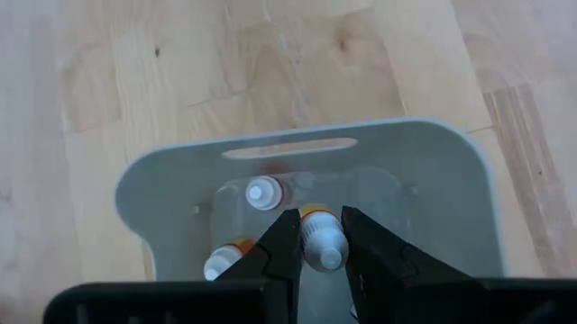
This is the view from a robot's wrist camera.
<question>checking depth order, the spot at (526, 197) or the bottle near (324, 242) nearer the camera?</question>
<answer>the bottle near (324, 242)</answer>
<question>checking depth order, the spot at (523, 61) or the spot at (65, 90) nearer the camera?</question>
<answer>the spot at (523, 61)</answer>
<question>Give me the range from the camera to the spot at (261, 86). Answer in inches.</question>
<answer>about 7.3 inches</answer>
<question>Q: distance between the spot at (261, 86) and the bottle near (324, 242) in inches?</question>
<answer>about 5.1 inches</answer>
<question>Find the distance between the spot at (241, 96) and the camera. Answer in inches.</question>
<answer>about 7.4 inches</answer>
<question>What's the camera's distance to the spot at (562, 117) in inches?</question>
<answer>about 6.3 inches</answer>
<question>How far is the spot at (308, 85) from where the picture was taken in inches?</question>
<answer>about 7.1 inches</answer>
